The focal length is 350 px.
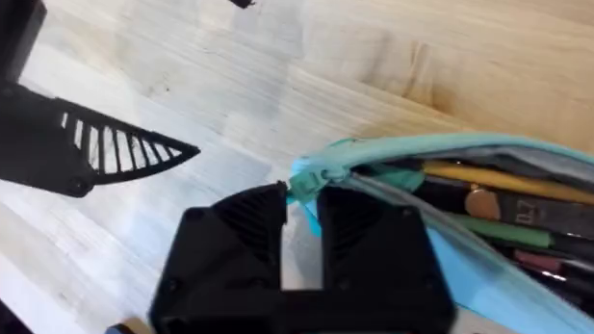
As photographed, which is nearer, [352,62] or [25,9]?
[25,9]

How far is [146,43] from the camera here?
369mm

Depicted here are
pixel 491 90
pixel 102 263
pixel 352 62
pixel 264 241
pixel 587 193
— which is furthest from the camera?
pixel 102 263

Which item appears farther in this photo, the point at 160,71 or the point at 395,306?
the point at 160,71

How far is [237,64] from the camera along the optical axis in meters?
0.329

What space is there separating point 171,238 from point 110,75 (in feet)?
0.630

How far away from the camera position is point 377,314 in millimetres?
95

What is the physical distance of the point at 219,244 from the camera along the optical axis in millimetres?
129

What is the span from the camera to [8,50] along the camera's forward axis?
0.161 m

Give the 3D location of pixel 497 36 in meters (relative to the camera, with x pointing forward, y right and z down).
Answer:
(0.260, 0.149, -0.098)

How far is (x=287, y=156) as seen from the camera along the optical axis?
0.985 feet

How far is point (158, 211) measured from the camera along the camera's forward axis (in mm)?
334

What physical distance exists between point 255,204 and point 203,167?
0.184m

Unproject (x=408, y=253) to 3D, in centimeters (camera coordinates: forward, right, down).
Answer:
(12.0, 3.8, 2.9)

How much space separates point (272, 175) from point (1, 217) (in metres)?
0.333

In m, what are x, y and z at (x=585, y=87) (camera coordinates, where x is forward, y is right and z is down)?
(0.238, 0.196, -0.054)

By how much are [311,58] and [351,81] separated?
0.043 m

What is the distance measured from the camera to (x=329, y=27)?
1.001ft

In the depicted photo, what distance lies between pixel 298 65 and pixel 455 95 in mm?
131

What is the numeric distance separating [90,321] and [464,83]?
398 mm

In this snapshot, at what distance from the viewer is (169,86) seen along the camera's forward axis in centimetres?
35.0

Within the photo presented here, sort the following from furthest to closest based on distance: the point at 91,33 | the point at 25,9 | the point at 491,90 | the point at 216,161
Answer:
1. the point at 91,33
2. the point at 216,161
3. the point at 491,90
4. the point at 25,9

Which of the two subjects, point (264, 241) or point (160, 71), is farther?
point (160, 71)
